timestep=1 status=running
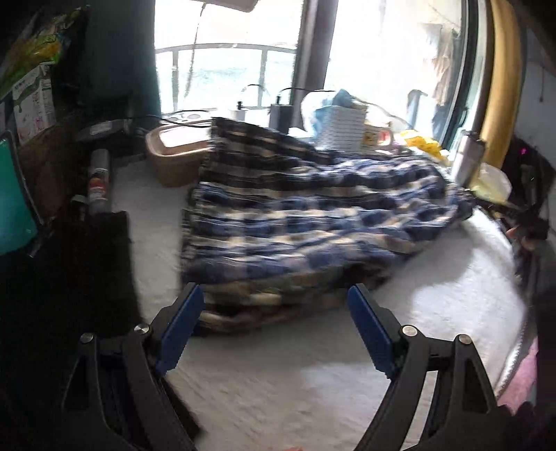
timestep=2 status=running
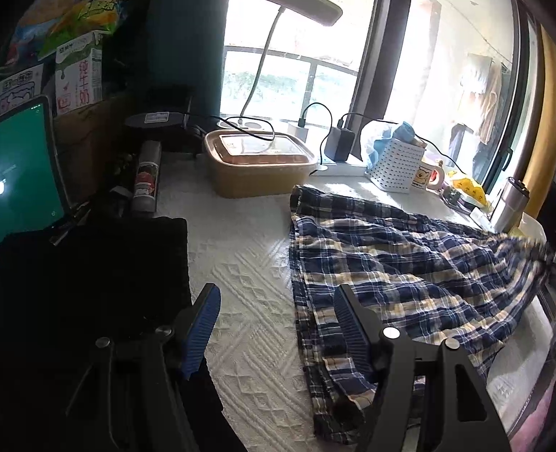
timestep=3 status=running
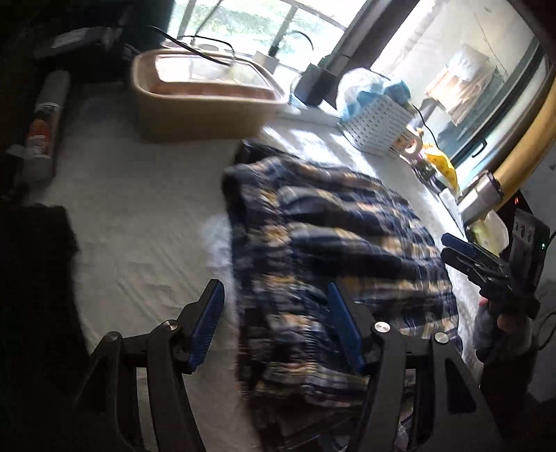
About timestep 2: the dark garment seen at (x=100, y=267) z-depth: 5.3 in
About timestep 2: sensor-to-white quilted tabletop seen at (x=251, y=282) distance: 7.6 in
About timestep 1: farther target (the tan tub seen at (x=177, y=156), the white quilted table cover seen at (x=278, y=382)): The tan tub
